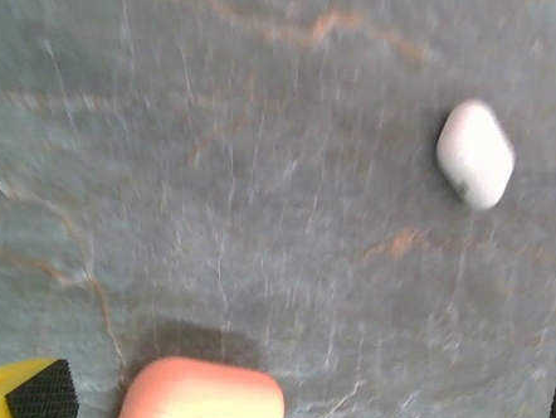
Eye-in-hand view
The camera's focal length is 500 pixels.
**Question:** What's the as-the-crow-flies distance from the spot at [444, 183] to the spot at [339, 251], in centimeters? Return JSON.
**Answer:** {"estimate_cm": 9}

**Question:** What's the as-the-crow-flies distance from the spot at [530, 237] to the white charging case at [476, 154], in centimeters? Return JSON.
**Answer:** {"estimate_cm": 13}

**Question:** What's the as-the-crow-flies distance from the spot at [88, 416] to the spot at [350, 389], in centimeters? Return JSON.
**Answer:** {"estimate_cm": 12}

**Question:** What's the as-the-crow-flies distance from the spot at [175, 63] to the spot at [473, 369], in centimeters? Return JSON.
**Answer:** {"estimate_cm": 25}

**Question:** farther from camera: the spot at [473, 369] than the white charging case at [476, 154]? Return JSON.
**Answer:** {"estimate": true}

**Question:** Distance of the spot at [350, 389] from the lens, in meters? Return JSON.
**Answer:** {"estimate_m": 0.23}

